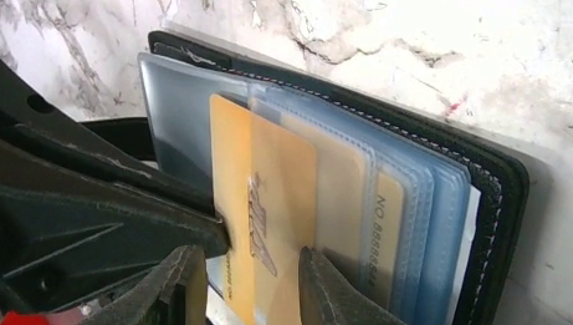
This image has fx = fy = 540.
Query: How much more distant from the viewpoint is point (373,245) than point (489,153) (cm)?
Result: My estimate is 2.7 cm.
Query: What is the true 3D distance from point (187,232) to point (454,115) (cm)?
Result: approx 10.2 cm
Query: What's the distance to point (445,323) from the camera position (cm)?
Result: Approximately 11.9 cm.
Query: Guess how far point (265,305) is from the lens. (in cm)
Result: Depth: 18.1 cm.
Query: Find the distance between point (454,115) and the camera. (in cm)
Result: 11.5 cm or so.
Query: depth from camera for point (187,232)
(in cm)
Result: Estimated at 18.1 cm.
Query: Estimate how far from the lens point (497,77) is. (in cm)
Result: Approximately 10.5 cm.
